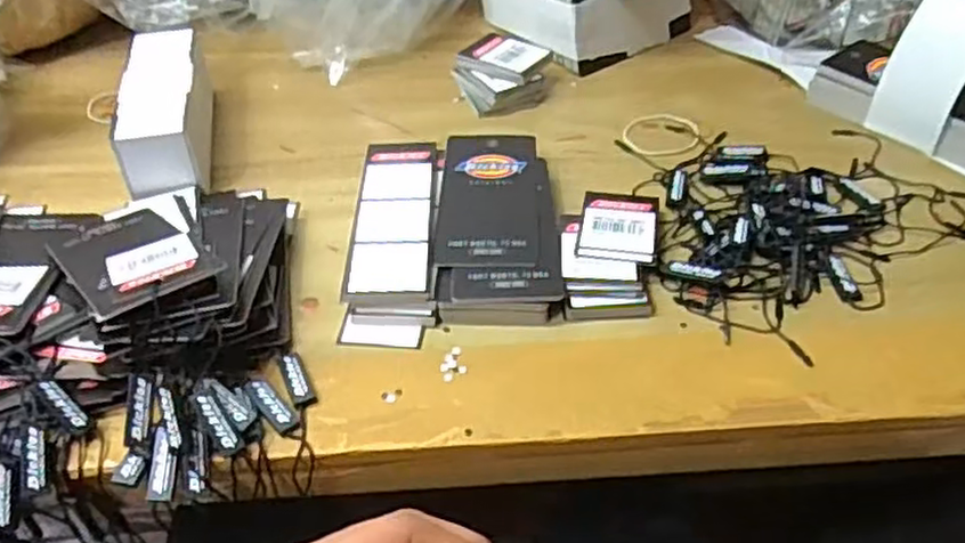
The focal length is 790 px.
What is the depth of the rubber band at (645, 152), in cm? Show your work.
Opposite edges: (620, 136), (700, 133)
Actual span ≈ 4.7 cm
Span in the image = √((700 − 620)² + (136 − 133)²) = 80 px
Depth = focal length × actual span / span in the image = 790 × 4.7 / 80 = 46.4 cm
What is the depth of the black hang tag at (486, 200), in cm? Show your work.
Opposite edges: (486, 135), (486, 265)
Actual span ≈ 6.6 cm
Span in the image = 265 − 135 = 130 px
Depth = focal length × actual span / span in the image = 790 × 6.6 / 130 = 40.1 cm
